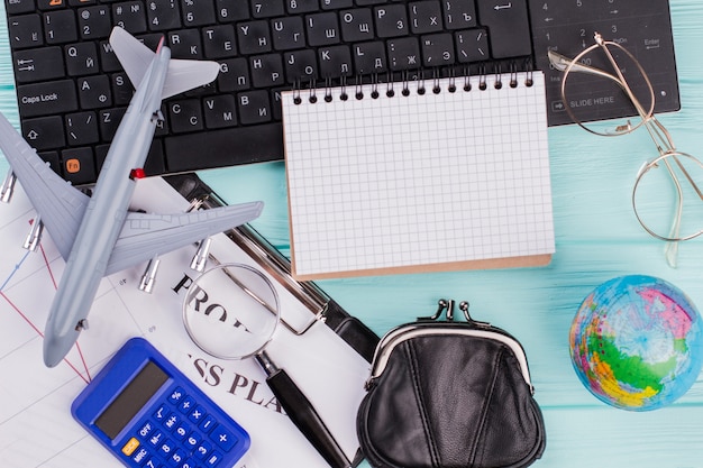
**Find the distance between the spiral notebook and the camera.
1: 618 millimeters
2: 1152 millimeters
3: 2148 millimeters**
1: 618 millimeters

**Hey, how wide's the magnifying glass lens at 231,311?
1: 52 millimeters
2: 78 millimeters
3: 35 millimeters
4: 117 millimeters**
1: 52 millimeters

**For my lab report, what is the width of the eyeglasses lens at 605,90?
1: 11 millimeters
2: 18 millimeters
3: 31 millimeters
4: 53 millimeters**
4: 53 millimeters

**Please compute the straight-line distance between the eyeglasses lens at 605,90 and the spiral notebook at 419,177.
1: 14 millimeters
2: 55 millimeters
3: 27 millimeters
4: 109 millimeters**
4: 109 millimeters

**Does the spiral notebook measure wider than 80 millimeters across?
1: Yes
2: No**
1: Yes

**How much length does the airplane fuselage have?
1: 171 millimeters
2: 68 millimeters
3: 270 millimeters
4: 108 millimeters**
1: 171 millimeters

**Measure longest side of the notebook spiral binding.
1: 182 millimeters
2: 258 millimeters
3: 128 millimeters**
3: 128 millimeters

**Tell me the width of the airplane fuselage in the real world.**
18 millimeters

